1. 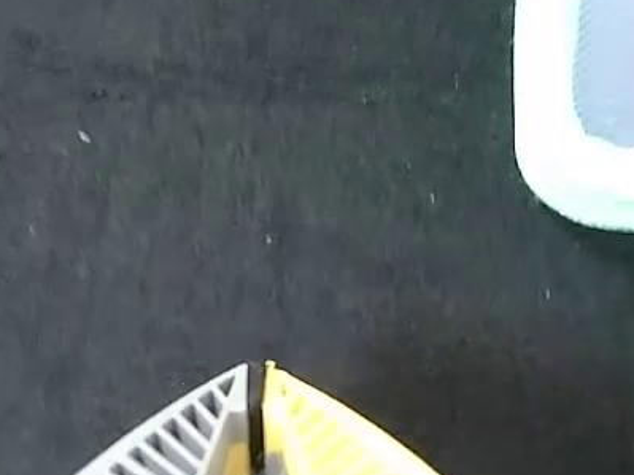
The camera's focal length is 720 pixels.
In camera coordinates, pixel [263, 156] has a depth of 181 mm.
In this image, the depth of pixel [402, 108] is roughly 180 mm.
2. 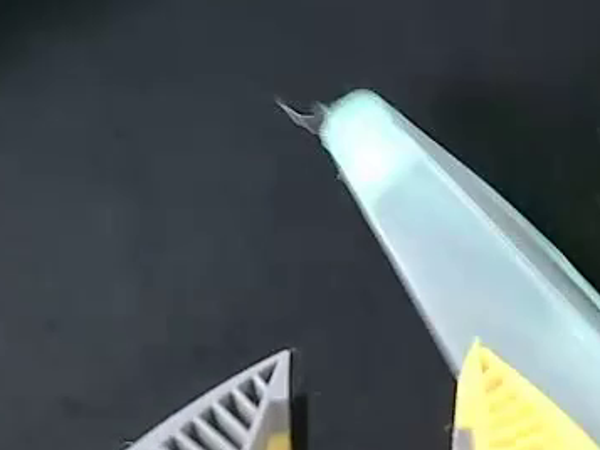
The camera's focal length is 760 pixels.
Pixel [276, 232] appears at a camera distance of 374 mm.
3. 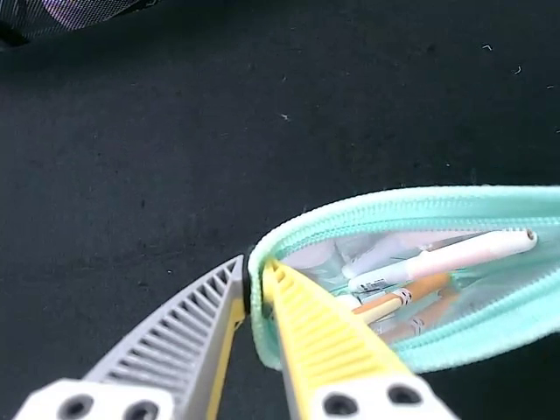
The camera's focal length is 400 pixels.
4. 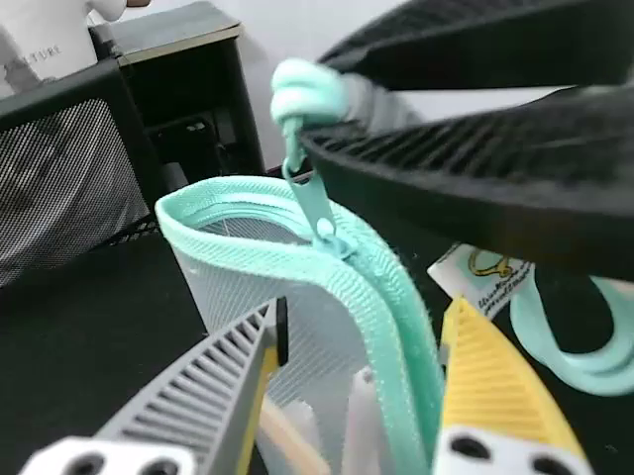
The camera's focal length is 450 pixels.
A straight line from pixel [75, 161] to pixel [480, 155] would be 687 mm long.
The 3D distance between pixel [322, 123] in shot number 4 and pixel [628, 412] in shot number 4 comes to 320 mm.
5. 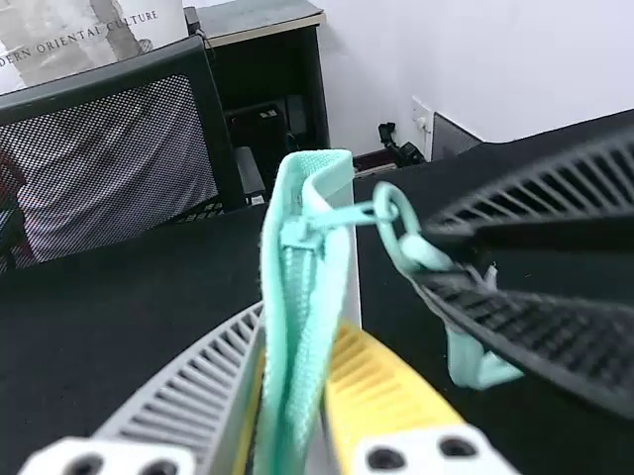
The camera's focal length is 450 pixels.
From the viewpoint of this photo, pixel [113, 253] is 505 mm away.
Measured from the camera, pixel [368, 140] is 2053 mm away.
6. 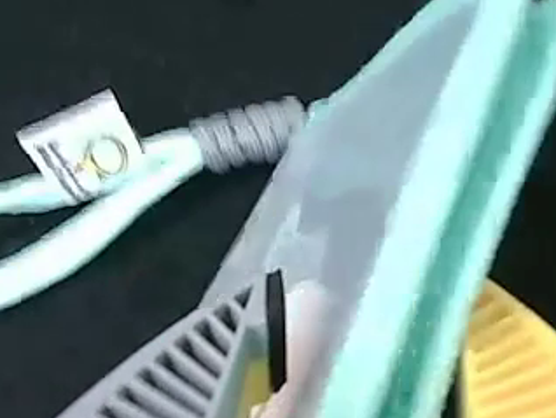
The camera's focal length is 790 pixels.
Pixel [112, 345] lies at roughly 237 mm from the camera.
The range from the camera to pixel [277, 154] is 252 mm.
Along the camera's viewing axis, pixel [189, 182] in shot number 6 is 259 mm out.
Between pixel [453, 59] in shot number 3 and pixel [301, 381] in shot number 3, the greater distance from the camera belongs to pixel [453, 59] in shot number 3.
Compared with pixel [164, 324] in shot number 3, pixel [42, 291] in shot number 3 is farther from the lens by 222 mm.
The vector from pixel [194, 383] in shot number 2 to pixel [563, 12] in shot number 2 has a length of 252 mm.
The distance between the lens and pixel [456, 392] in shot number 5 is 323 mm.
